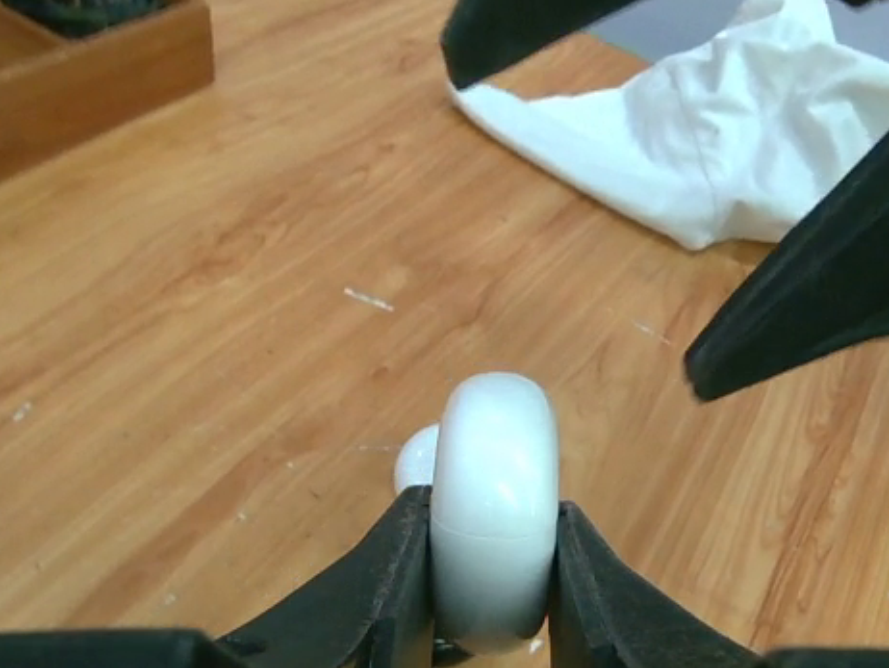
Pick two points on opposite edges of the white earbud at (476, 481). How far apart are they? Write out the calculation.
Real size ≈ 4.6 cm
Opposite edges: (473, 378), (482, 653)
Size in the image = sqrt((482 - 473)^2 + (653 - 378)^2) = 275 px
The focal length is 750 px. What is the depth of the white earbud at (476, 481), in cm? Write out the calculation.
Depth = focal length * real size / size in the image = 750 * 4.6 / 275 = 12.5 cm
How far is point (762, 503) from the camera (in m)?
0.341
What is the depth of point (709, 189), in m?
0.454
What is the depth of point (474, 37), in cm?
15.6
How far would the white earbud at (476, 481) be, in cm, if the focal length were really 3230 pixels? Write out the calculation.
Depth = focal length * real size / size in the image = 3230 * 4.6 / 275 = 54.0 cm
